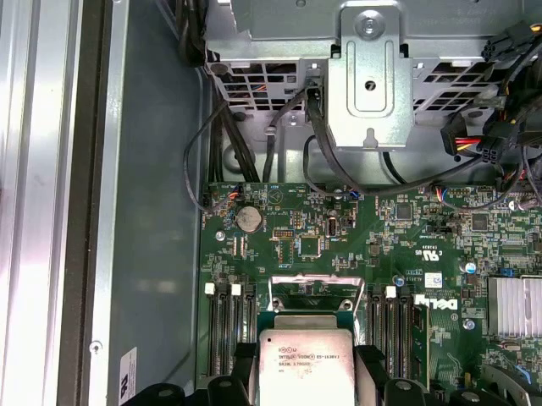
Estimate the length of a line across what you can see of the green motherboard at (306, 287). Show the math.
Actual span ≈ 22.5 cm
Edge pixels: (199, 284), (488, 294)
Span in the image = √((488 - 199)² + (294 - 284)²) = 289 px
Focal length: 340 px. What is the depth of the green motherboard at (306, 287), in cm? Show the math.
Distance = focal length × actual span / span in the image = 340 × 22.5 / 289 = 26.5 cm
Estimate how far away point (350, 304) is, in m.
0.262
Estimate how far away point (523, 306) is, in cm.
24.4
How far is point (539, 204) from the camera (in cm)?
25.6
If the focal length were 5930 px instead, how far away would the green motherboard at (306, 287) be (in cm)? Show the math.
Distance = focal length × actual span / span in the image = 5930 × 22.5 / 289 = 461.7 cm
